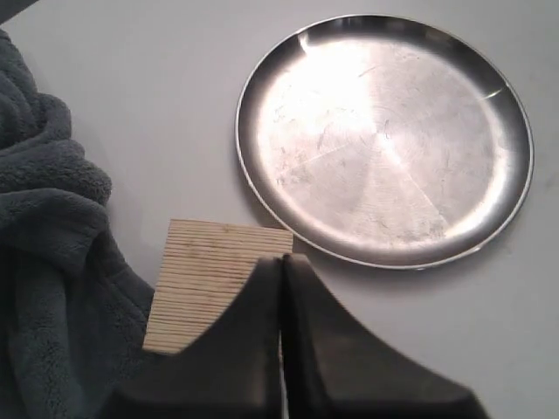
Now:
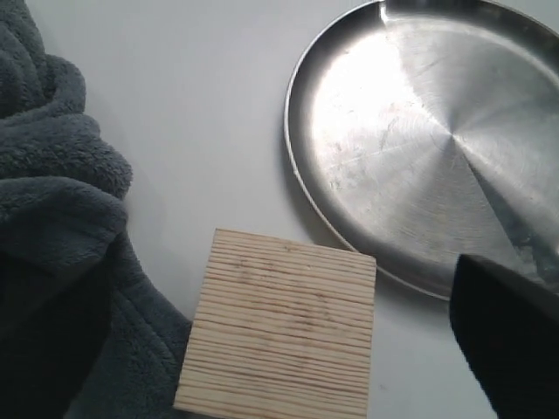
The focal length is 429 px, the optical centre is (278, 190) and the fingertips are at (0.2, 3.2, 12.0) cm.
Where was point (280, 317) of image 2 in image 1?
[220, 280]
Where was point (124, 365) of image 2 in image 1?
[111, 329]
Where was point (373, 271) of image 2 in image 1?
[290, 241]
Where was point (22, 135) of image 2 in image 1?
[21, 159]
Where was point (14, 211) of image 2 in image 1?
[18, 214]
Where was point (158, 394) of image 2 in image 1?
[135, 346]
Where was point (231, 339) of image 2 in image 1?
[184, 298]
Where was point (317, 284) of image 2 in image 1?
[248, 254]
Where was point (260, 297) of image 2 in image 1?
[205, 266]
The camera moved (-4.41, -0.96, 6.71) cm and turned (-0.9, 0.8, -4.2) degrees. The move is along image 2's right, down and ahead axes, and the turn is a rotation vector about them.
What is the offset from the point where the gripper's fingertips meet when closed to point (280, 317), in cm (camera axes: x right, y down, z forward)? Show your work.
Match in image 1: (220, 280)
Lens distortion: small
Without the rotation = (220, 280) rotated by (0.9, -0.8, 4.2) degrees = (208, 268)
Parallax in x = 208 - 280 = -72 px
Pixels from centre = 208 - 278 = -70 px
Depth = (focal length * move right - pixels from centre * move ahead) / parallax = (429 * (-4.41) - (-70) * 6.71) / (-72) = (-1891.89 - (-469.7)) / (-72) = -1422.19 / (-72) = 19.8 cm
Right of the camera = (x - centre x) * depth / focal length = (280 - 278) * 19.8 / 429 = 0.1 cm
Down from the camera = (y - centre y) * depth / focal length = (317 - 190) * 19.8 / 429 = 5.9 cm
Offset = (right, down, depth) - fingertips = (0.1, 5.9, 19.8) - (0.2, 3.2, 12.0) = (-0.1, 2.7, 7.8) cm
Between the fingers? no
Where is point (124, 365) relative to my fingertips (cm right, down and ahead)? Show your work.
Match in image 1: (111, 329)
Lens distortion: small
Without the rotation = (111, 329) rotated by (0.9, -0.8, 4.2) degrees = (95, 310)
Parallax in y = 310 - 365 = -55 px
Pixels from centre = 310 - 190 = 120 px
Depth = (focal length * move down - pixels from centre * move ahead) / parallax = (429 * (-0.96) - 120 * 6.71) / (-55) = (-411.84 - 805.2) / (-55) = -1217.04 / (-55) = 22.1 cm
Right of the camera = (x - centre x) * depth / focal length = (124 - 278) * 22.1 / 429 = -7.9 cm
Down from the camera = (y - centre y) * depth / focal length = (365 - 190) * 22.1 / 429 = 9.0 cm
Offset = (right, down, depth) - fingertips = (-7.9, 9.0, 22.1) - (0.2, 3.2, 12.0) = (-8.1, 5.8, 10.1) cm
Between the fingers? no
